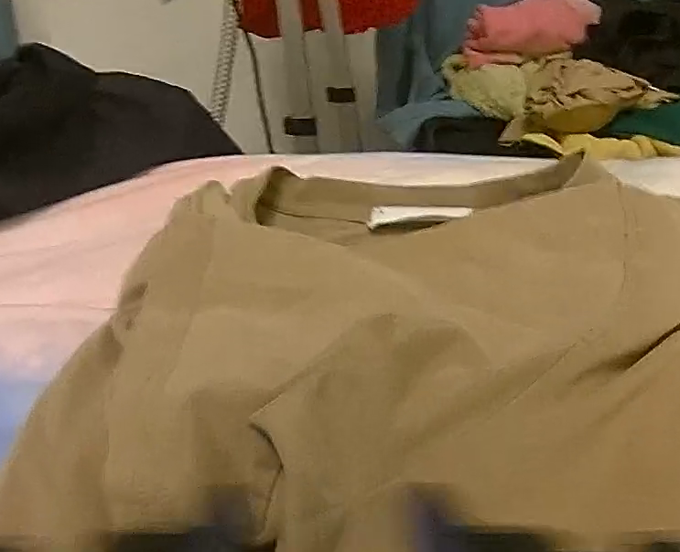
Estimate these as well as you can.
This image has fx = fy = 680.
Q1. Next: depth of the spot at 363,135 minus depth of the spot at 102,113.
Options: 78.6 cm | 126.6 cm
A1. 78.6 cm

Q2. Please report the distance between the lens and the spot at 3,20.
Options: 149.7 cm | 85.0 cm | 263.6 cm
A2. 149.7 cm

Q3. Tell me the distance from the viewpoint to the spot at 575,268.
Options: 60.5 cm | 25.0 cm | 38.9 cm
A3. 25.0 cm

Q4. Is the spot at 414,145 at less than 200 cm from the camera?
Options: Yes | No
A4. Yes

Q5. How far is the spot at 3,20 located from the spot at 679,426?
Options: 252.3 cm | 177.6 cm
A5. 177.6 cm

Q6. Is the gap between the camera and the spot at 679,426 smaller than 6.8 cm?
Options: No | Yes
A6. No

Q7. the camera and the spot at 9,280 more than 90 cm apart?
Options: Yes | No
A7. No

